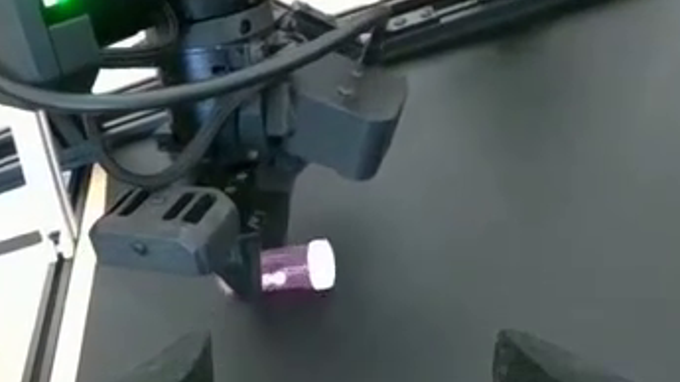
I want to know how far the point at <192, 296> is from the camera. Measure in centimetres. Just the number.
37.3
I want to know how far the point at <308, 292> is from the camera. Measure in centimetres. Just the number.
35.2
I want to know how far the point at <625, 123> is from the camera. Measure in centimetres. Just the number.
39.1
